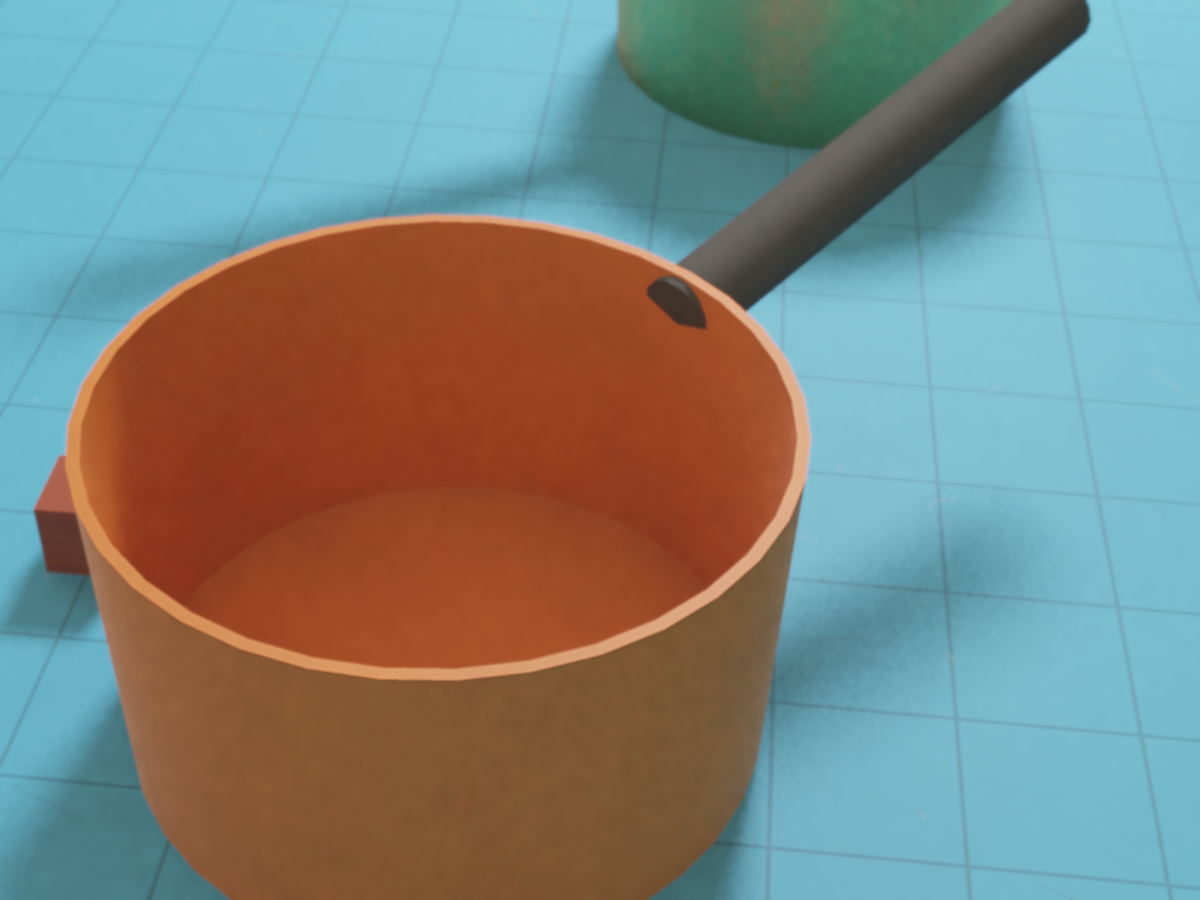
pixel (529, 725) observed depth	14.5 in
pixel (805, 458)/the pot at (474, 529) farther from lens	the pot at (474, 529)
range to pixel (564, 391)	20.2 in
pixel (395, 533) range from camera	20.6 in
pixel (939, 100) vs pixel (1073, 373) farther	pixel (1073, 373)
